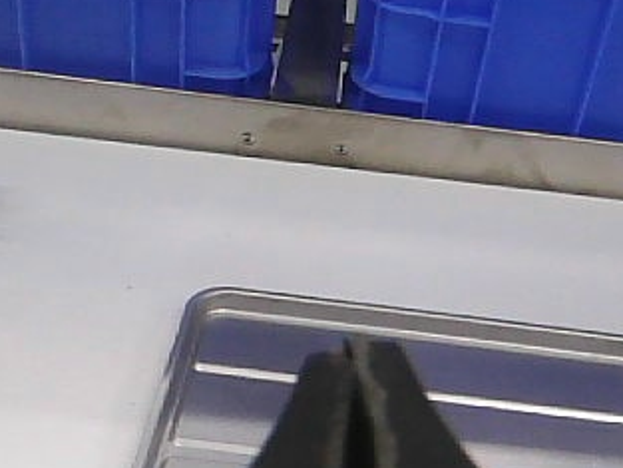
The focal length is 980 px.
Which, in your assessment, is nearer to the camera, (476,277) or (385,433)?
(385,433)

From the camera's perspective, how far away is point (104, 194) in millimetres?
533

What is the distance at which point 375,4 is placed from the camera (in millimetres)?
546

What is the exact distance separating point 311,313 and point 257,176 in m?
0.141

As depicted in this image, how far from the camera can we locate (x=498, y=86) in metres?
0.567

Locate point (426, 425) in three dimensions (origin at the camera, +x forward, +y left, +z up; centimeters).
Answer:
(9.5, -1.1, -1.8)

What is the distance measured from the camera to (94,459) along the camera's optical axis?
0.368 metres

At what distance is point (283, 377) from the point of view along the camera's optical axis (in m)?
0.414

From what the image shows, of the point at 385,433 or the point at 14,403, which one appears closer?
the point at 385,433

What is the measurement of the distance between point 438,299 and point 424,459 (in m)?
0.395

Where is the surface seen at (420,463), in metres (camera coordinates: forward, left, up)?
(0.087, -0.010, -0.020)

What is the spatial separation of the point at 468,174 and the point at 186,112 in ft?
0.570

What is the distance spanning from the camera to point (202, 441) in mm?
378

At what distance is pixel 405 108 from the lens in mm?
580

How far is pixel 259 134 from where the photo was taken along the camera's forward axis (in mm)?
585

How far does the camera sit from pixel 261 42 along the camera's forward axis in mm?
581

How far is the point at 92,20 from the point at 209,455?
29.3 centimetres

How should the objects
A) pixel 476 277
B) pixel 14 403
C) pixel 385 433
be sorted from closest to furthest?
pixel 385 433 < pixel 14 403 < pixel 476 277

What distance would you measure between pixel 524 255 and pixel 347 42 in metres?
0.206

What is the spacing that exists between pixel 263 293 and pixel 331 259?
5.9cm

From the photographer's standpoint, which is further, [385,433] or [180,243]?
[180,243]

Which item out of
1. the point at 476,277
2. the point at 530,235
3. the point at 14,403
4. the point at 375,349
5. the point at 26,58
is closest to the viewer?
the point at 375,349

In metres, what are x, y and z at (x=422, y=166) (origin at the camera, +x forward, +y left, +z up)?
(0.588, -0.067, 0.041)
